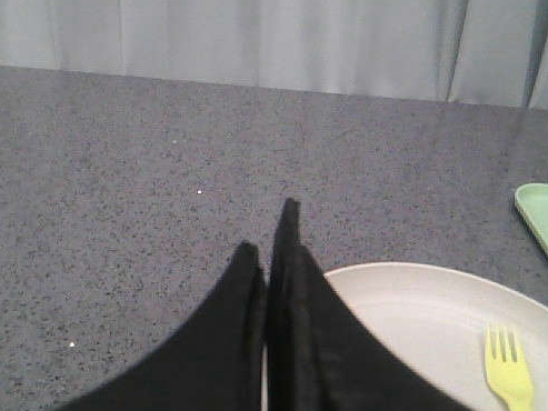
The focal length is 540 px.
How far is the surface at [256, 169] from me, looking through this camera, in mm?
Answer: Around 540 mm.
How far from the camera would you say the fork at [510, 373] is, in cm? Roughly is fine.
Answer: Roughly 34 cm.
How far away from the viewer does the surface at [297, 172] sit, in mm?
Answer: 539 mm, roughly.
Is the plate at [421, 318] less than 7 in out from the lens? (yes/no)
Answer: no
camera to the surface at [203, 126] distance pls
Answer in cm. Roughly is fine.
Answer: 62 cm or so.
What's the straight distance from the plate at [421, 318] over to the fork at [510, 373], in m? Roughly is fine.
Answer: 0.06 m or so.
